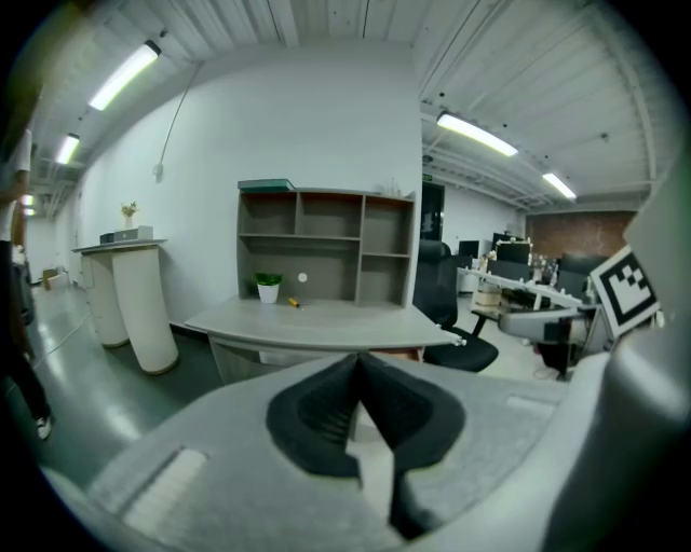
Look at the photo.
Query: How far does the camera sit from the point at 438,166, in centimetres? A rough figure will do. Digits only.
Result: 267
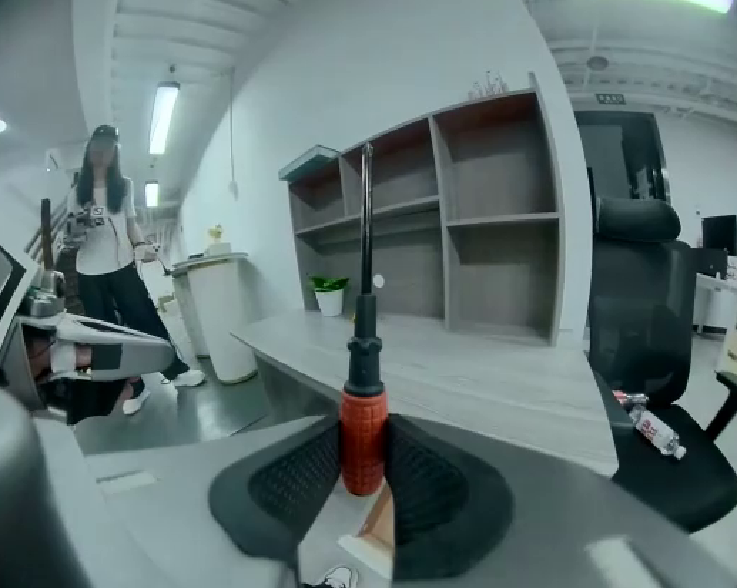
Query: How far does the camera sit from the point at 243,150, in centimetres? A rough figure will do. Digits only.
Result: 126
